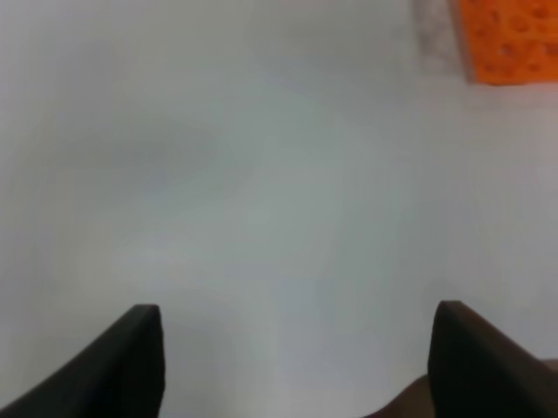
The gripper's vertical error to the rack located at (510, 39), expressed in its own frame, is 0.040 m up.
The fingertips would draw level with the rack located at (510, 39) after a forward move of 0.300 m.
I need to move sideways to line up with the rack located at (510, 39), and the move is 0.162 m right.
